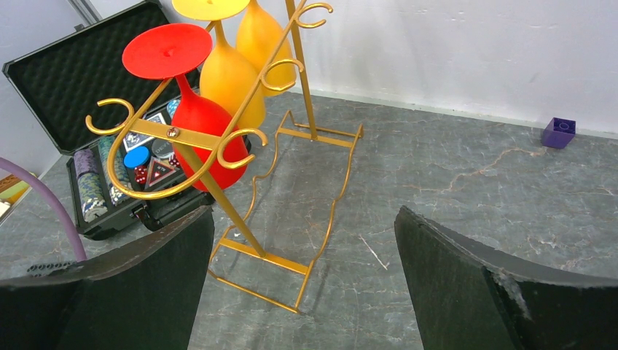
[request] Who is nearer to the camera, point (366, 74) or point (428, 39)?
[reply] Point (428, 39).
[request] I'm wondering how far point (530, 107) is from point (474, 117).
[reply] Approximately 3.6 inches.
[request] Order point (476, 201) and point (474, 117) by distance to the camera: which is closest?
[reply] Point (476, 201).
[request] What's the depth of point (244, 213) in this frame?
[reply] Approximately 22.3 inches.
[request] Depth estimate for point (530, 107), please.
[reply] Approximately 22.5 inches.
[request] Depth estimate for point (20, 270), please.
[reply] Approximately 22.7 inches.
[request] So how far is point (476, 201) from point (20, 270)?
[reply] Approximately 32.3 inches.
